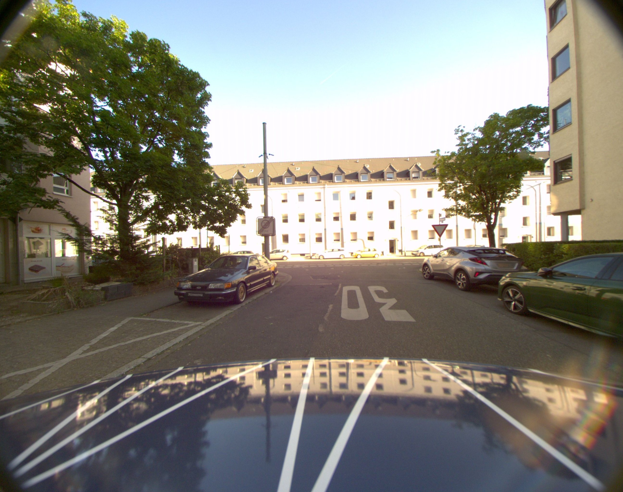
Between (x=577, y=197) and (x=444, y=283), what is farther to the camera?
(x=577, y=197)

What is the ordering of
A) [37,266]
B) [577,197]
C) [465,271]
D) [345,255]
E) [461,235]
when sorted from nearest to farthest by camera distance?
[465,271] → [577,197] → [37,266] → [345,255] → [461,235]

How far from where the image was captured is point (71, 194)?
12.7m

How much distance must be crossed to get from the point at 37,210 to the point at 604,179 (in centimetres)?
2016

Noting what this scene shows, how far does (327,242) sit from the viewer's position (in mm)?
32800

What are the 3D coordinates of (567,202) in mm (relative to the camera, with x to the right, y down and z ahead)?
(12609, -2254, 10827)

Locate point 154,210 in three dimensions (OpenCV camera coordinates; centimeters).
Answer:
(-782, -185, 1079)

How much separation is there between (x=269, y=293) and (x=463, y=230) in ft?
111

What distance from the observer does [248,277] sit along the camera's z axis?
6.99m

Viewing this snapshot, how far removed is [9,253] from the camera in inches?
401

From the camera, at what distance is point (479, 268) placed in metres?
6.85

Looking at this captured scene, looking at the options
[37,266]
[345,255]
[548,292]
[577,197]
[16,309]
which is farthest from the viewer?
[345,255]

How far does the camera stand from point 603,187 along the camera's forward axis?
373 inches

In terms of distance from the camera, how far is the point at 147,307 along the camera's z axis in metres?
6.40

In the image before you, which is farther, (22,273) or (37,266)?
(37,266)

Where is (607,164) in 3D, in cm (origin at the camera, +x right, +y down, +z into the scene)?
(1256, -358, 931)

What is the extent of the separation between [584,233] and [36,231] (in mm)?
27096

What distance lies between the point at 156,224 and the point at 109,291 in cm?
797

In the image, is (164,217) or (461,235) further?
(461,235)

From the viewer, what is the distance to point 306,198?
32884mm

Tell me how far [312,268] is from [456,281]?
1038cm

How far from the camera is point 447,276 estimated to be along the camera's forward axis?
8159 millimetres

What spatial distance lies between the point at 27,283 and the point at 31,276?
386 mm
